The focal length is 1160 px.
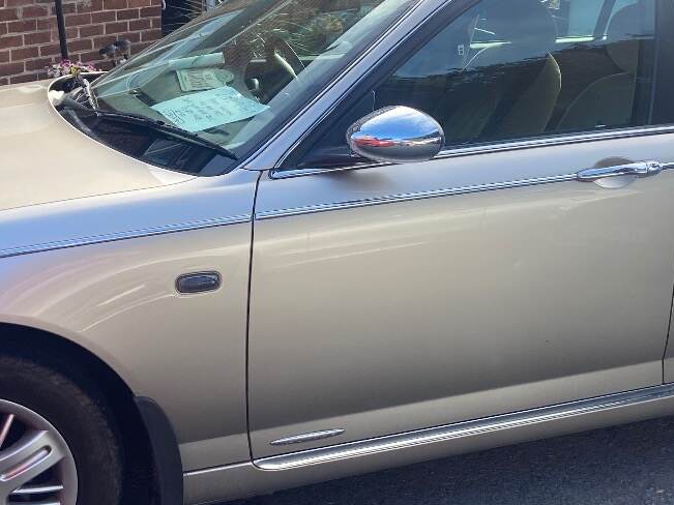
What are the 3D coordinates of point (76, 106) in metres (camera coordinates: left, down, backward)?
(0.80, -0.46, -3.66)

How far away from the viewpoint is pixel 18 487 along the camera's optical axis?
2.84 m

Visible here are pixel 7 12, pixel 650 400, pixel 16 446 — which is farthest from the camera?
pixel 7 12

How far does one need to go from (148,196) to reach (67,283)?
0.93 feet

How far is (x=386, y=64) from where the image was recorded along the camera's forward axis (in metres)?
3.04

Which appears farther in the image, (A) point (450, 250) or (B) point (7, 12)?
(B) point (7, 12)

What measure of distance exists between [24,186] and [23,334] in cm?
37

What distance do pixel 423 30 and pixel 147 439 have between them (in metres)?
1.27

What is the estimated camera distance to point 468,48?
10.4 ft

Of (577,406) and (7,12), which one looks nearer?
(577,406)

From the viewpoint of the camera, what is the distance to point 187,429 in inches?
115

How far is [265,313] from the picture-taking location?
2.89 m

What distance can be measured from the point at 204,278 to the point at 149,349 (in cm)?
21

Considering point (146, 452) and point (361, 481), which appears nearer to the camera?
point (146, 452)

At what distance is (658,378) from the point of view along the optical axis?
338 cm

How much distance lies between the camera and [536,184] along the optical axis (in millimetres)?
3087

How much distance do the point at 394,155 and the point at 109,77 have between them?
54.7 inches

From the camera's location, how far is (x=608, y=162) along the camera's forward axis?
3155 mm

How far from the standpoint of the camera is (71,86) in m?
4.01

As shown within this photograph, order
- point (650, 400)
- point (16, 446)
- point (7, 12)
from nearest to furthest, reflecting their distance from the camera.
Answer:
point (16, 446)
point (650, 400)
point (7, 12)

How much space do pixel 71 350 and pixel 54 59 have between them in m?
5.27

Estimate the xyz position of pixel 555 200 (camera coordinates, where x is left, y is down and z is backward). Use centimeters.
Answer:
(-59, -14, -310)

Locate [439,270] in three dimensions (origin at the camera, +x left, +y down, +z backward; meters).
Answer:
(-0.27, 0.05, -3.02)
